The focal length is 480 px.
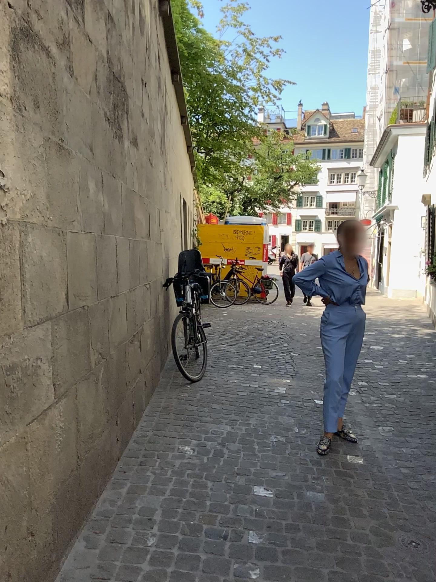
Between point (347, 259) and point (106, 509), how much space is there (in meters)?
2.22

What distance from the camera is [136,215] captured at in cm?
364

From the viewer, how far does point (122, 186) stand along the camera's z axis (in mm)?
3164

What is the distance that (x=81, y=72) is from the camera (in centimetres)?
232

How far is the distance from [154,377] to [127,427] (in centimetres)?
136

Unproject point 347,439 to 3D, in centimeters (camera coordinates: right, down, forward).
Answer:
(92, 107, 347)

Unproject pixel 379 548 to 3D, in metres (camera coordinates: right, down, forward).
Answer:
(0.73, 1.18, 2.21)

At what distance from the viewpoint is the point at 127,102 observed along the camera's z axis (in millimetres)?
3342

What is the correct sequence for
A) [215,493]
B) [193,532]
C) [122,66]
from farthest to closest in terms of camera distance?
[122,66] → [215,493] → [193,532]

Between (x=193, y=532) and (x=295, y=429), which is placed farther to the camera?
(x=295, y=429)

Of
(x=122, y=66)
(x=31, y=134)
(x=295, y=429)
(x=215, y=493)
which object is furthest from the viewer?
(x=295, y=429)

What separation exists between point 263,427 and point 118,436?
115 centimetres

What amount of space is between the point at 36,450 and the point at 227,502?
1179 mm

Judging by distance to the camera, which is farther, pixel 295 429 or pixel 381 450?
pixel 295 429

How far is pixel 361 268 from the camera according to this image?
3.47 metres

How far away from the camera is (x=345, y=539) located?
2252 mm

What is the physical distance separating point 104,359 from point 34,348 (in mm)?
1006

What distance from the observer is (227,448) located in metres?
3.19

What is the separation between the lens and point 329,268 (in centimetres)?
339

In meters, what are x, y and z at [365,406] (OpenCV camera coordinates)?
(1.30, 1.04, 4.30)

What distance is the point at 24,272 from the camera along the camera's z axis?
162 cm

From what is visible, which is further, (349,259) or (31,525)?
(349,259)

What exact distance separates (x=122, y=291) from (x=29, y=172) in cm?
152
